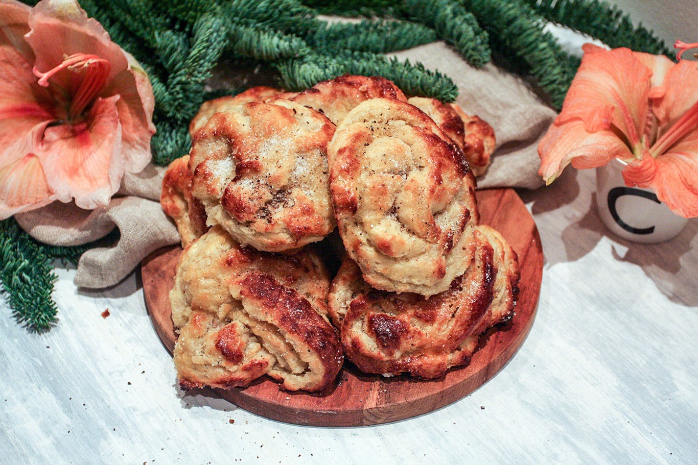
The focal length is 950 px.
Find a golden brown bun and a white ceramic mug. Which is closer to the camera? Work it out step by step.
Golden brown bun: pixel (402, 197), depth ≈ 52.2 cm
White ceramic mug: pixel (633, 209), depth ≈ 64.8 cm
Comparison: 52.2 < 64.8
Answer: golden brown bun
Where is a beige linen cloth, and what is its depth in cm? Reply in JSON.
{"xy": [158, 230], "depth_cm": 60.7}
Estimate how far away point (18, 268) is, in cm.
61.0
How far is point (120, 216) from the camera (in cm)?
61.0
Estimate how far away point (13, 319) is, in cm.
61.2
